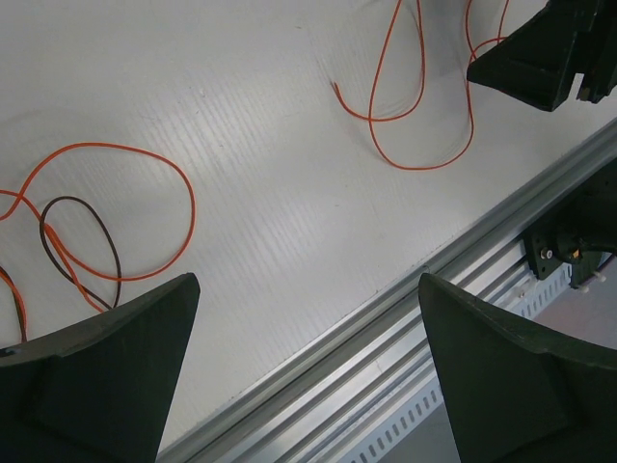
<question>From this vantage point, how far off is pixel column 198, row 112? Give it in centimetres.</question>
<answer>24.6</answer>
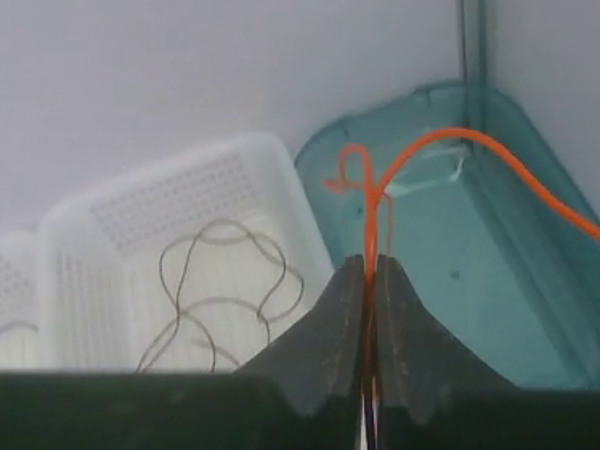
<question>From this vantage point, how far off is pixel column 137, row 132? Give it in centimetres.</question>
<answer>62.8</answer>
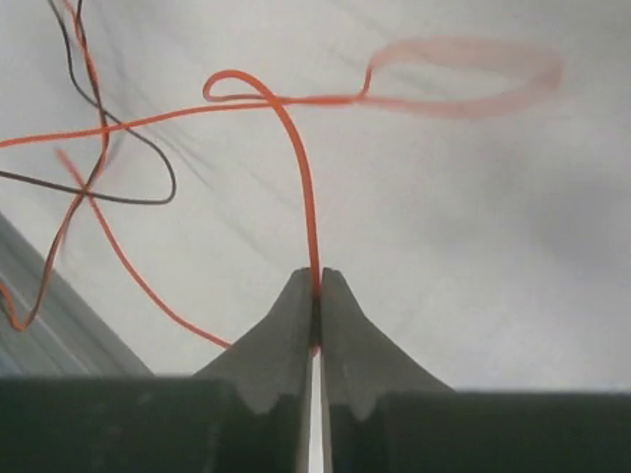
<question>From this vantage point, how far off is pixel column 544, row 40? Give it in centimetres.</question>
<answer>20.1</answer>
